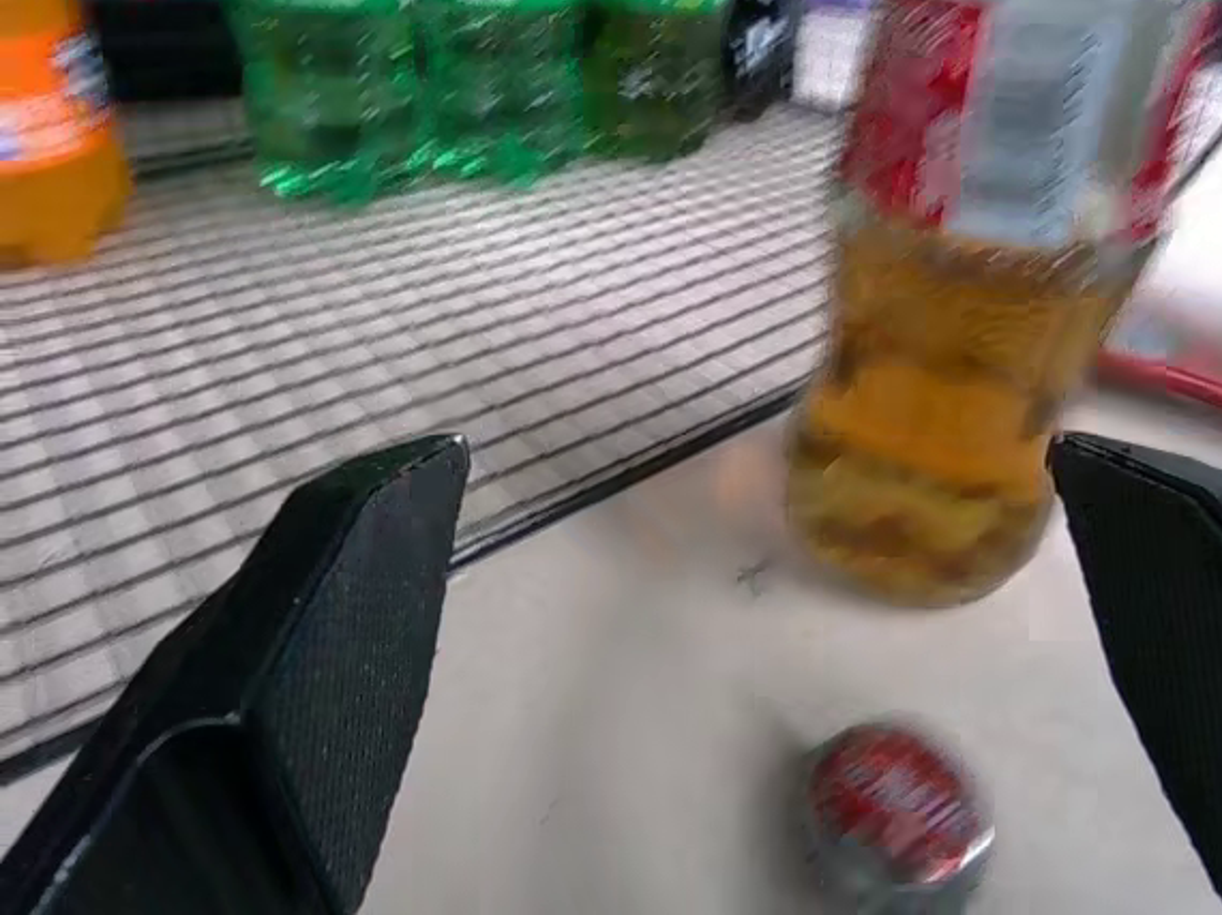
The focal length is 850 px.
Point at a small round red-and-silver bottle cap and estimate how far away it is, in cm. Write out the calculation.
Location: (897, 817)
Endpoints: (800, 817), (989, 817)
Apparent size = 989 - 800 = 189 px
True size ≈ 2.7 cm
Depth = focal length × true size / apparent size = 850 × 2.7 / 189 = 12.1 cm
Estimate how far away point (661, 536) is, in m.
0.17
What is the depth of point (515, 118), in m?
0.32
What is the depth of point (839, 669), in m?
0.15
